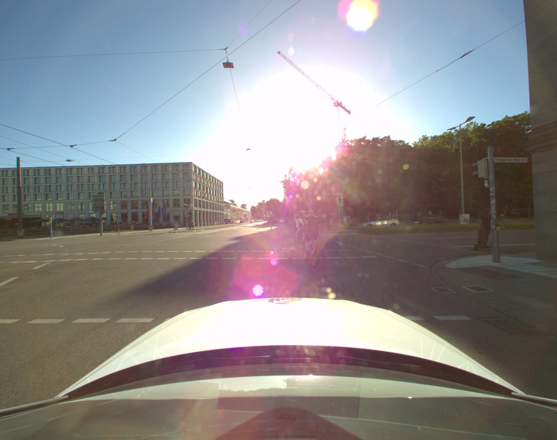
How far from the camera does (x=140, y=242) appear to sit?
1557 centimetres

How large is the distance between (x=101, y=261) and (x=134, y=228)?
2284 inches

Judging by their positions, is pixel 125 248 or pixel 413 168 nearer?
pixel 125 248

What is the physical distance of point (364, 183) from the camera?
33012 mm

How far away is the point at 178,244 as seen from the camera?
13.3m

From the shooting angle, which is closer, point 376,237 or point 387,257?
point 387,257

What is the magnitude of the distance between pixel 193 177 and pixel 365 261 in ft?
255

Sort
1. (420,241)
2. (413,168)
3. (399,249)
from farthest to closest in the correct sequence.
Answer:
(413,168) > (420,241) > (399,249)

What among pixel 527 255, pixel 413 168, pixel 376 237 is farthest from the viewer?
pixel 413 168

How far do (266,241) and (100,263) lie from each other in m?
8.38

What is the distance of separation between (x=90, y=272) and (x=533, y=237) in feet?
43.5

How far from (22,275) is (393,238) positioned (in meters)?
16.4

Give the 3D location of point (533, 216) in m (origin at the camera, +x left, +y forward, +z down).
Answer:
(-7.46, 6.20, -0.08)

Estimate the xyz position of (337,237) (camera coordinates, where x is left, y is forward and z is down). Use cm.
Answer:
(-389, 1483, 135)

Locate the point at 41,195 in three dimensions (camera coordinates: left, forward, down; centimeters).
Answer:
(8602, 7440, -824)

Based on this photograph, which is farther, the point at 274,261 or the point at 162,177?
the point at 162,177

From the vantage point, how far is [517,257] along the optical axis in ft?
21.8

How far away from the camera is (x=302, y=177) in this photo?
126ft

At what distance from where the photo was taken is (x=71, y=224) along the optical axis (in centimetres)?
6888

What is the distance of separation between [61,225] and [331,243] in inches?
3852

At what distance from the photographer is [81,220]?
2832 inches

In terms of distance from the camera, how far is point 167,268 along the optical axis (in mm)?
6690

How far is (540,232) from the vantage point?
19.9 feet
